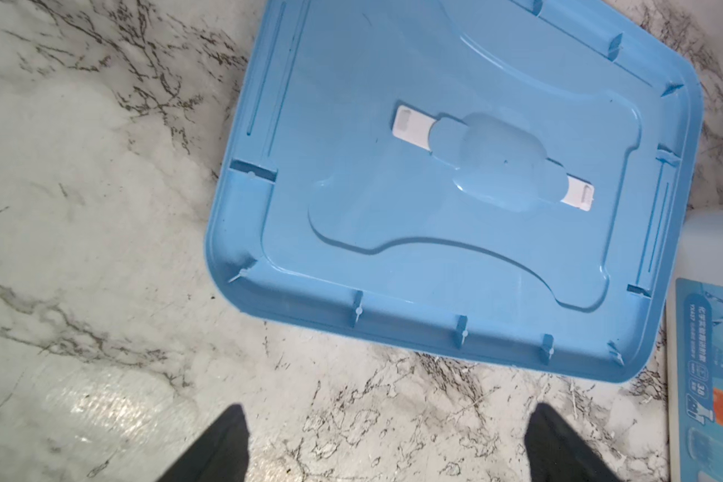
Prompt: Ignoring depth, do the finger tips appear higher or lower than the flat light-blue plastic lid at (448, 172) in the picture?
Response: lower

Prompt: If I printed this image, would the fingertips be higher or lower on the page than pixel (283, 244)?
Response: lower

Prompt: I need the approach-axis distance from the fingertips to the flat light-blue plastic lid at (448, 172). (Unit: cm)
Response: 16.7

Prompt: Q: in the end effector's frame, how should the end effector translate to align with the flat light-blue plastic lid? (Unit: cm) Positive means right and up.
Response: (4.4, 0.1)

